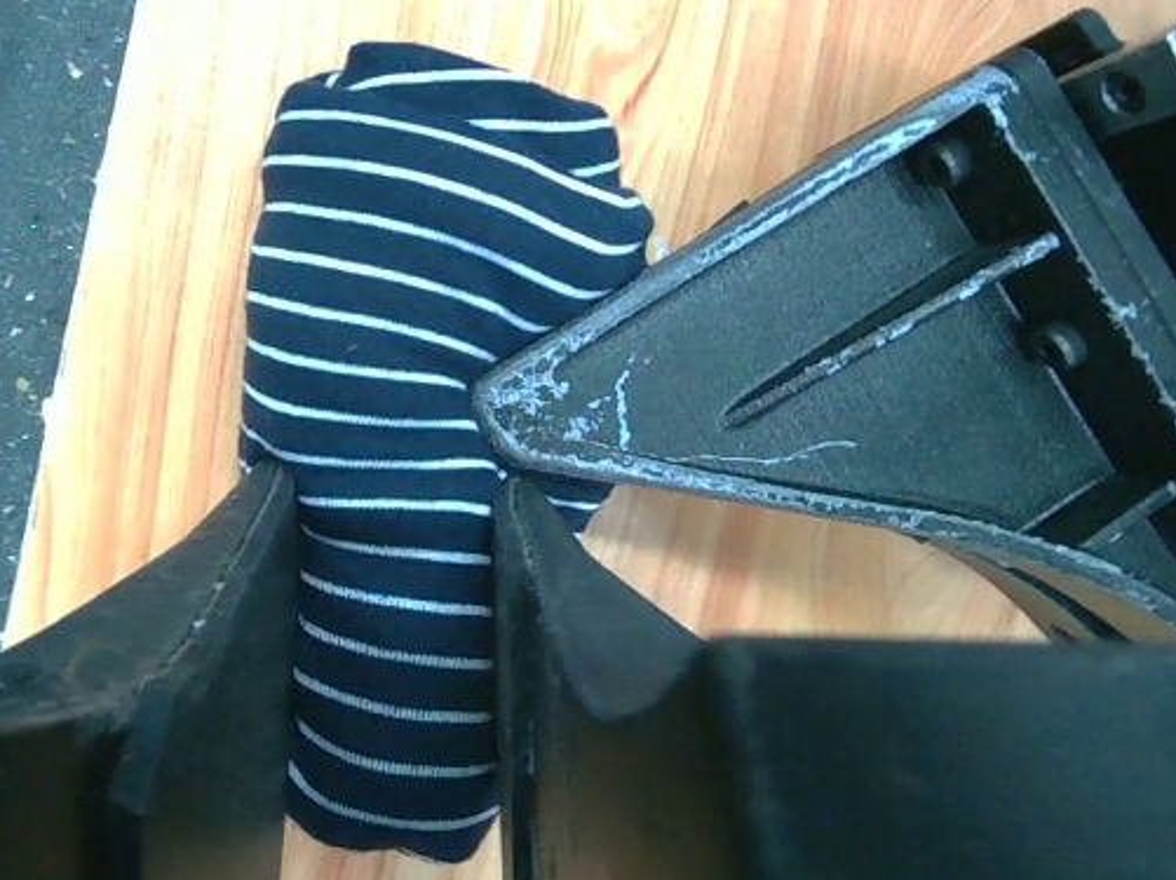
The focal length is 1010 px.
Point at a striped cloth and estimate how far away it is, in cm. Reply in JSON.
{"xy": [454, 224], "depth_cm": 13.5}
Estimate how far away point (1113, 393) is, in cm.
13.2
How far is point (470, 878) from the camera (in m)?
0.179
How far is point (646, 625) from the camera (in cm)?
8.7
